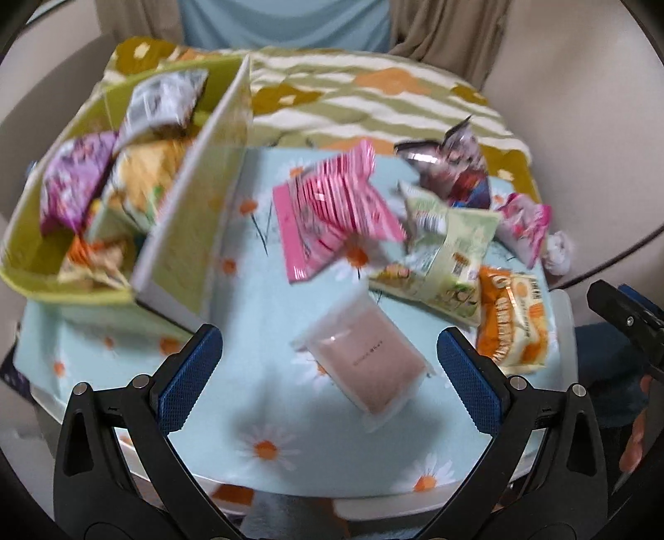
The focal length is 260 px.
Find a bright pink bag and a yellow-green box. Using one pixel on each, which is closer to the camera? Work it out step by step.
Bright pink bag: at (336, 207), depth ≈ 20.6 cm
Yellow-green box: at (183, 232), depth ≈ 14.5 cm
Compare the depths: 14.5 < 20.6
Closer to the camera: yellow-green box
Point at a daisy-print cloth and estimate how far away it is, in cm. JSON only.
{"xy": [266, 332], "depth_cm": 21.5}
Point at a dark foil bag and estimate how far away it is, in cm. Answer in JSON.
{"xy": [452, 166], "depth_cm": 22.7}
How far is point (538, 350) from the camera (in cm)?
16.9
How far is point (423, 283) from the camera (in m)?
0.195
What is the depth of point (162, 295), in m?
0.125
